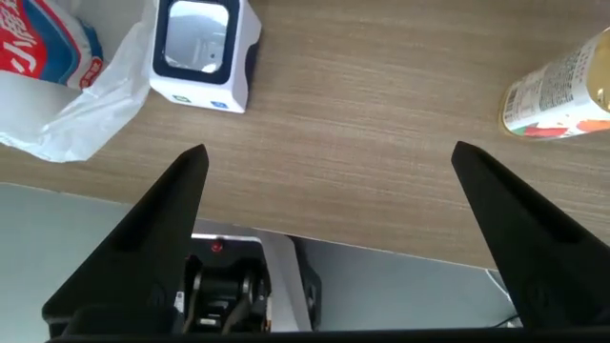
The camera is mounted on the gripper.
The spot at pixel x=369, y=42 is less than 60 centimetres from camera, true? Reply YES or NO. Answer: YES
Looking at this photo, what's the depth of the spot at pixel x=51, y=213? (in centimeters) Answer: Roughly 117.4 centimetres.
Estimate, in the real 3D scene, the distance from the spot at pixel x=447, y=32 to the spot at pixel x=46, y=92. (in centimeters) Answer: The distance is about 46.4 centimetres.
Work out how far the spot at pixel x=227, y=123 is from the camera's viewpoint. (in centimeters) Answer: Close to 37.2 centimetres.
